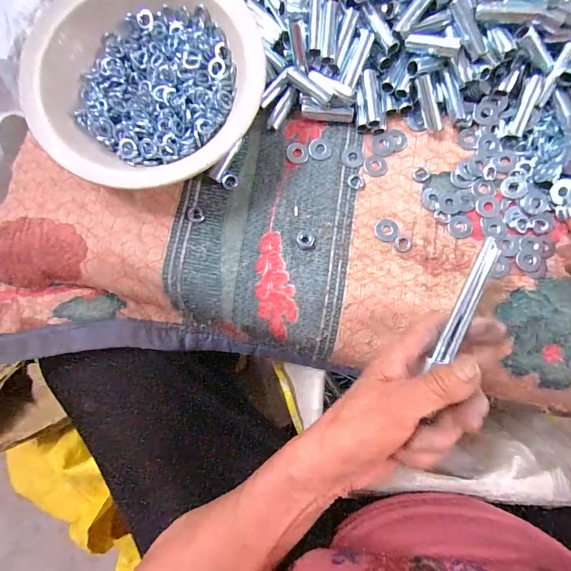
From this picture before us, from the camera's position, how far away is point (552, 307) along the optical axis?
25.4cm

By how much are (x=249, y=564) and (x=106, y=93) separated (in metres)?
0.356

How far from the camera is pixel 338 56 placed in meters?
0.264

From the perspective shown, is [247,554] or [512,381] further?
[512,381]

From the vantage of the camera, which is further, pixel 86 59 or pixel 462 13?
pixel 86 59

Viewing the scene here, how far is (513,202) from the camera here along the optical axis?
26.9cm

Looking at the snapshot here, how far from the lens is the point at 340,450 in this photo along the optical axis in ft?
0.692

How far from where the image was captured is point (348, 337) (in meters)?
0.268

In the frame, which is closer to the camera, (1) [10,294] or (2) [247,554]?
(2) [247,554]

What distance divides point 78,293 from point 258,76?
0.731ft

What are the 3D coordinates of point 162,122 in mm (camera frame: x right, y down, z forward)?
(-91, -120, 249)

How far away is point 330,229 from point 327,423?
0.476 feet

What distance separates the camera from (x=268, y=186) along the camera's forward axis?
275mm

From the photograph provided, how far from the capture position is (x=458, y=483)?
0.328 meters

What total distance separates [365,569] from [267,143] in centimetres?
31.3

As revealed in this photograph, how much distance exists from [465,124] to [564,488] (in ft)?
1.181

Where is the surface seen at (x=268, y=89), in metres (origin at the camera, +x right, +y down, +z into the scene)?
(-0.014, -0.162, 0.279)

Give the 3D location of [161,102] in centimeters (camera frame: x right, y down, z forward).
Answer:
(-9.2, -13.5, 25.1)

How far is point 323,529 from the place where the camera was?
0.293 m

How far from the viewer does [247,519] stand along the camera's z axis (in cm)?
23.3

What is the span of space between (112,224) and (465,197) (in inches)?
10.98
